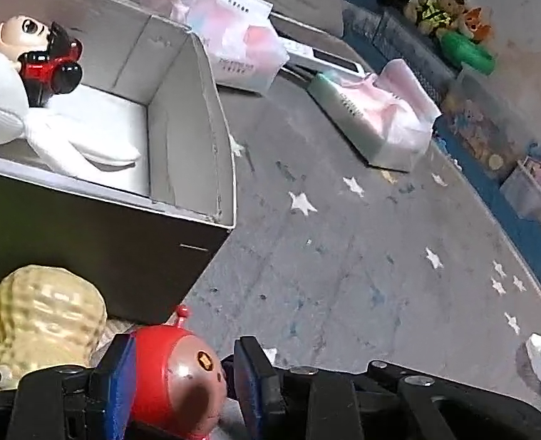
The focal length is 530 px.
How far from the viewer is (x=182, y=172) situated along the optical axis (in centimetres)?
27.1

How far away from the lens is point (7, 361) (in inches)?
6.05

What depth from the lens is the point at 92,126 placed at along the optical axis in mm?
313

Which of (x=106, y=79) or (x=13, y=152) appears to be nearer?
(x=13, y=152)

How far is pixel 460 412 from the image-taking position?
0.284 ft

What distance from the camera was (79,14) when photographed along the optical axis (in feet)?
0.996

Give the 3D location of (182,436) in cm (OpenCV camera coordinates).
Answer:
(-2.7, 7.0, 15.9)

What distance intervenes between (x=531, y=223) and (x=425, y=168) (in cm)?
149.4

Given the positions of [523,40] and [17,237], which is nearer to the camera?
[17,237]

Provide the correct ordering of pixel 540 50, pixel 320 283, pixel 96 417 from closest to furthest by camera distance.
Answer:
pixel 96 417 < pixel 320 283 < pixel 540 50

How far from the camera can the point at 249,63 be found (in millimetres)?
431

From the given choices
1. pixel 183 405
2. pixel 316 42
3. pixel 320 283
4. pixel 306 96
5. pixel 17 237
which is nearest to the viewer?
pixel 183 405

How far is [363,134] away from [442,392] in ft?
1.416

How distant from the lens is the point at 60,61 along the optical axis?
0.258 m

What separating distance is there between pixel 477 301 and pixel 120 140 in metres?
0.335

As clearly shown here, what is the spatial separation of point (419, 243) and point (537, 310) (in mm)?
190

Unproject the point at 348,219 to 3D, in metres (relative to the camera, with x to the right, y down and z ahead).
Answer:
(0.062, -0.001, 0.414)

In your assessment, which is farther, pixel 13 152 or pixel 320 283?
pixel 320 283

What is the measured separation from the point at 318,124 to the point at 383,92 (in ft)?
0.278

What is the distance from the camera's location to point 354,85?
54.2 centimetres

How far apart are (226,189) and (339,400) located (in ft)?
0.464

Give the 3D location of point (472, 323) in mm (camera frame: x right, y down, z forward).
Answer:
(171, 85, 415)

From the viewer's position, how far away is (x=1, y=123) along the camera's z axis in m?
0.223
